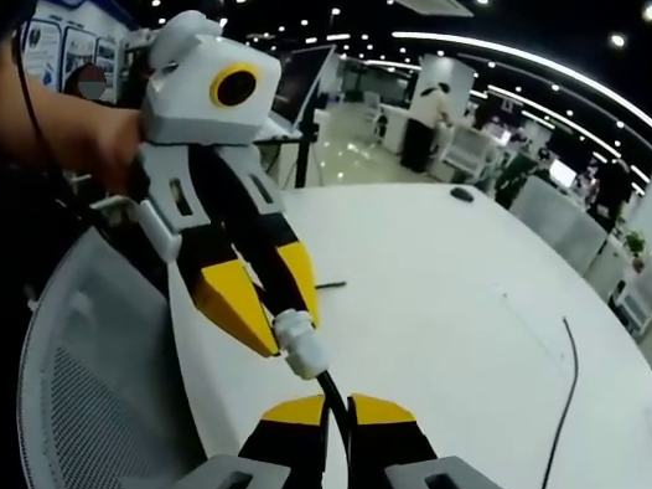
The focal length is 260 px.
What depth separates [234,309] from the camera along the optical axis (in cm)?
10.2

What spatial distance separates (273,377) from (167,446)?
156 mm

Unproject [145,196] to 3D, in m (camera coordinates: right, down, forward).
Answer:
(-0.088, -0.025, 0.105)

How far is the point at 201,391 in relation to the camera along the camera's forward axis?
242 mm

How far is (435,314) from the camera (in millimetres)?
400

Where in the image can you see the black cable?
(332, 397)

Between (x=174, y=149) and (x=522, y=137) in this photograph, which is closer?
(x=174, y=149)

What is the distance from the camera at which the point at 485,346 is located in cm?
35.4

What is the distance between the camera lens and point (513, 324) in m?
0.404

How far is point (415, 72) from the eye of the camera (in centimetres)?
477.1

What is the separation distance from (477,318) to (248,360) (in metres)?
0.389

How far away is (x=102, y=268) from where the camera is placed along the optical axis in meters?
0.233

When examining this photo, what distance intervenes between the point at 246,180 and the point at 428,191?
0.834m

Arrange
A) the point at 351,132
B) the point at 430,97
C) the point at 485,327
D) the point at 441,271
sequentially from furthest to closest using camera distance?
the point at 351,132 → the point at 430,97 → the point at 441,271 → the point at 485,327

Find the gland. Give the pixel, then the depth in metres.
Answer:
[296, 345], 0.105 metres

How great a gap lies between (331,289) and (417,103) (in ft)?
11.741

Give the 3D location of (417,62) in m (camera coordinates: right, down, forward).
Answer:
(2.075, -4.301, 4.798)

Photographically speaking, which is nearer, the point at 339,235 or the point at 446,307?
the point at 446,307

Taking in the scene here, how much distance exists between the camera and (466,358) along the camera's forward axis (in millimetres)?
333
